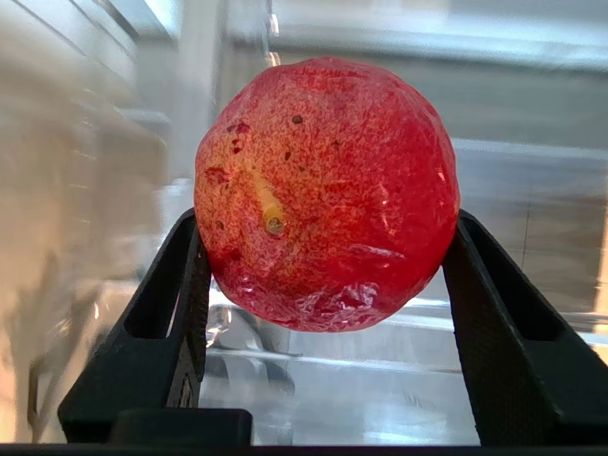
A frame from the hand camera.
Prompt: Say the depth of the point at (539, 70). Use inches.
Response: About 13.2 in.

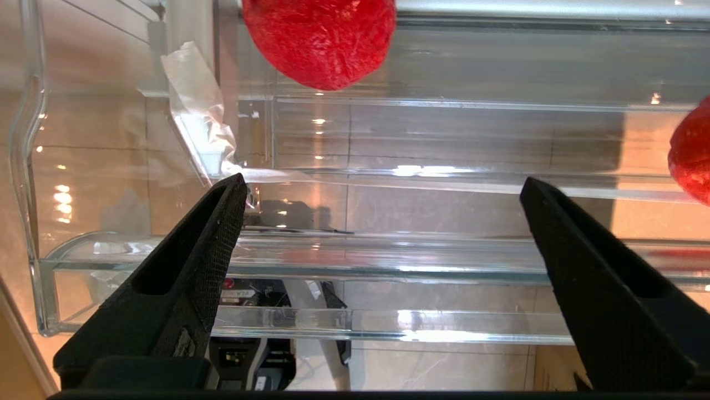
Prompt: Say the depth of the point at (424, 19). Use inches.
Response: About 10.8 in.

